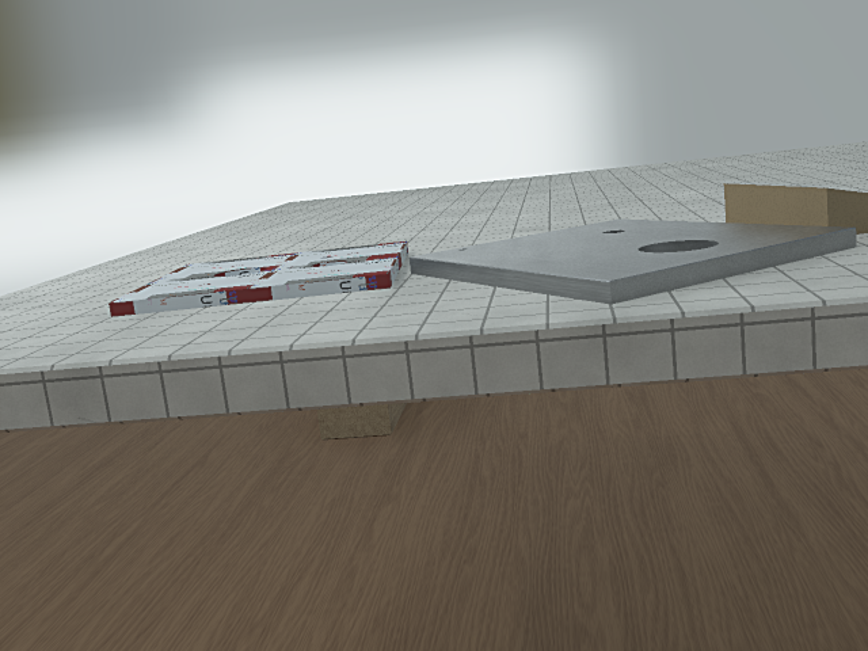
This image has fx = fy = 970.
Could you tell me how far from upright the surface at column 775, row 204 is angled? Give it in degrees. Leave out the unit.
0
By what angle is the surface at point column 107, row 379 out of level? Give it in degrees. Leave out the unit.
90
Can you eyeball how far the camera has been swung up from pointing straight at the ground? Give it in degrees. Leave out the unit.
79
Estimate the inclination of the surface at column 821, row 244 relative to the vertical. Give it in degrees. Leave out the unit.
0
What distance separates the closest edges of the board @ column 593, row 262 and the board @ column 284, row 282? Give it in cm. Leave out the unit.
0.9
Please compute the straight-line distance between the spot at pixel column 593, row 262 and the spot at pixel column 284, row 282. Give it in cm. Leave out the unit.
17.9
